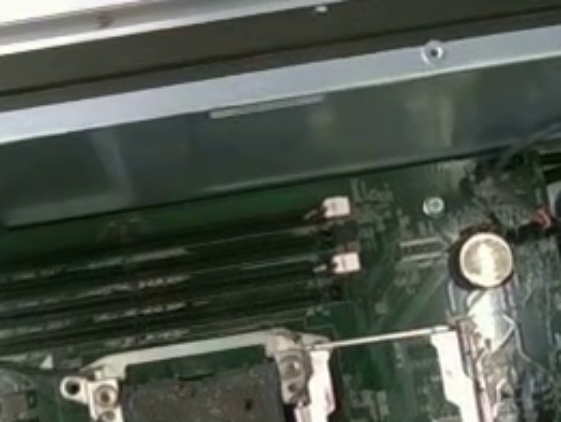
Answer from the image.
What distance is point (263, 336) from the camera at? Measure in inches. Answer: 12.6 inches
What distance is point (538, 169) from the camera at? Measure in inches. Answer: 13.6 inches
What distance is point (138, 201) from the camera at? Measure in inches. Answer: 12.4 inches
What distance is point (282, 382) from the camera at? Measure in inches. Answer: 12.5 inches
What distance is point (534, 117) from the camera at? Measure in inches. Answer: 11.7 inches
